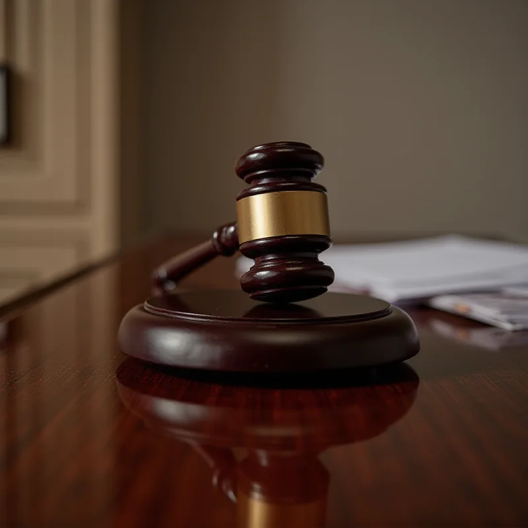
Operator: Need the bigger of the gold band on gavel seen at (282, 214) and the sound block seen at (268, 332).
Robot: the sound block
Operator: What distance is the sound block seen at (268, 332) from the camera at? Answer in centimeters. A rough figure will do.
Robot: 47 cm
Operator: Please tell me the depth of the gold band on gavel seen at (282, 214) as seen from the camera. Answer in centimeters. A rough figure will do.
Robot: 50 cm
